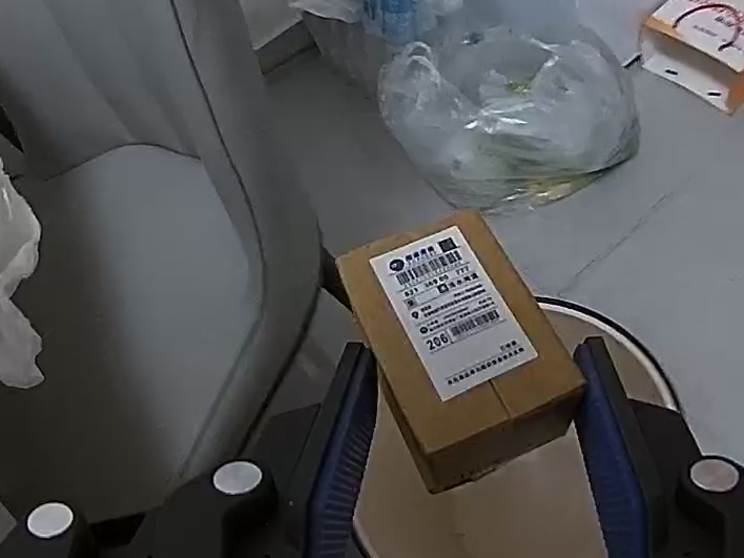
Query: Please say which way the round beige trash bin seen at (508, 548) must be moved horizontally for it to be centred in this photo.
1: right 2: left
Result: 2
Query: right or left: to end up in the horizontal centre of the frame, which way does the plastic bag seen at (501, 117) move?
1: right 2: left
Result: 2
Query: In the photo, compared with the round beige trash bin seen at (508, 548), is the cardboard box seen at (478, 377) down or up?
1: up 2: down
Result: 1
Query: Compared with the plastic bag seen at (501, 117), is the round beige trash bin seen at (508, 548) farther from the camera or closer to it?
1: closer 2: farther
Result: 1
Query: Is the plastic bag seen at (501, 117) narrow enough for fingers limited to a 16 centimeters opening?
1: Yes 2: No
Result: 2
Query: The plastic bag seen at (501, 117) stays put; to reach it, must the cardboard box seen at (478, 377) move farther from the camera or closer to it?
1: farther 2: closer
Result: 1
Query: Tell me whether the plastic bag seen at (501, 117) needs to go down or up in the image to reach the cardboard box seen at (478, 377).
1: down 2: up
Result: 1
